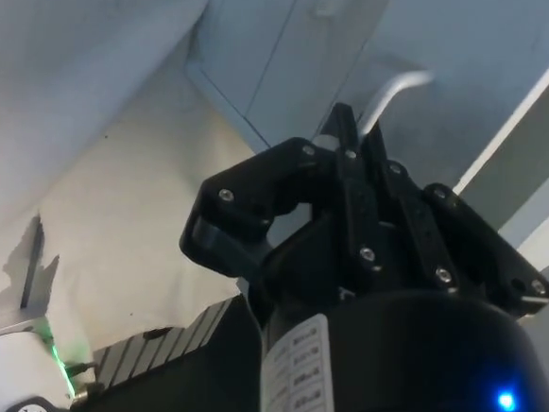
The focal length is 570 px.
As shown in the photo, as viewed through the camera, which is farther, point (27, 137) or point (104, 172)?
point (104, 172)

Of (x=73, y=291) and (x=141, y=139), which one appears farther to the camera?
(x=73, y=291)

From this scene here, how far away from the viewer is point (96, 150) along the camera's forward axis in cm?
57.9

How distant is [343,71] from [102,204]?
342 millimetres

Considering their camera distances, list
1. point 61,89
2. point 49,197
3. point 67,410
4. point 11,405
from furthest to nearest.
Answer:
1. point 67,410
2. point 11,405
3. point 49,197
4. point 61,89

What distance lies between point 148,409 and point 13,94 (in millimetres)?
783

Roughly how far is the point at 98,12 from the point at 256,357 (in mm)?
872

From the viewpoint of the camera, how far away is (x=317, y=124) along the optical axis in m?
0.458

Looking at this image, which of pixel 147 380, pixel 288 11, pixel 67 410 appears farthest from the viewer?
pixel 147 380

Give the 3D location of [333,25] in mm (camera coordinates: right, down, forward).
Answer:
(43, -132, 427)

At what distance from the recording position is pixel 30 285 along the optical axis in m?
0.683

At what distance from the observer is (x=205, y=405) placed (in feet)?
3.725

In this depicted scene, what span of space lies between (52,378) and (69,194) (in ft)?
0.831

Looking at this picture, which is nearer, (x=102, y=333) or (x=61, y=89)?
(x=61, y=89)

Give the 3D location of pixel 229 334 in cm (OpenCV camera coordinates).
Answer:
(-9.4, 26.9, 119.2)

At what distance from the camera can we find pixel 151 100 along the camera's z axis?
1.876 feet

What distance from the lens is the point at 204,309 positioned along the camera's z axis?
3.370 feet

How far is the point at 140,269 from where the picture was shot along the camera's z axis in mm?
801

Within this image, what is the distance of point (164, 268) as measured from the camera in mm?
840

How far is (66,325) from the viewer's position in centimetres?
71.1

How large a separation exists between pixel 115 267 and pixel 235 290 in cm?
34.5

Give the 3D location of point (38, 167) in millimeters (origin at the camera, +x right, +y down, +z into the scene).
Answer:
(-218, -35, 535)

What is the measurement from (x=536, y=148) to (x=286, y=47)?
21.3 cm
